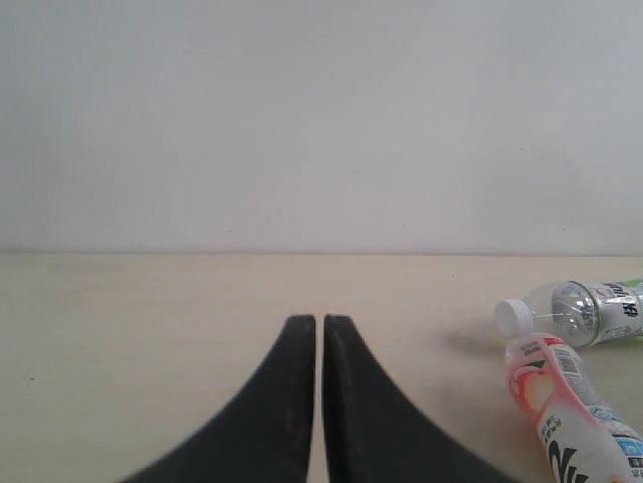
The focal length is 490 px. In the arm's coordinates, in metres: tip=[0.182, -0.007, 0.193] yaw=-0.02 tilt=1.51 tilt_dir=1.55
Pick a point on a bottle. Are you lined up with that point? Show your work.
Bottle: at (590, 445)
Where the gripper would land if lowered vertically: below the image
Error right in the image ≈ 0.161 m
Error up in the image ≈ 0.111 m
Image right, in the arm's axes = (cos(yaw), sin(yaw)) = (cos(-0.02), sin(-0.02)) = (1.000, -0.020)
Image up, in the arm's axes = (-sin(yaw), cos(yaw)) = (0.020, 1.000)
Move = error right · image right + error up · image up = 0.161 · (1.000, -0.020) + 0.111 · (0.020, 1.000) = (0.163, 0.108) m
Goal = tip + move = (0.182, -0.007) + (0.163, 0.108) = (0.345, 0.101) m
Length of the move = √(0.163² + 0.108²) = 0.196 m
Lined up (within 0.02 m)? 0.196 ≥ 0.02, so no
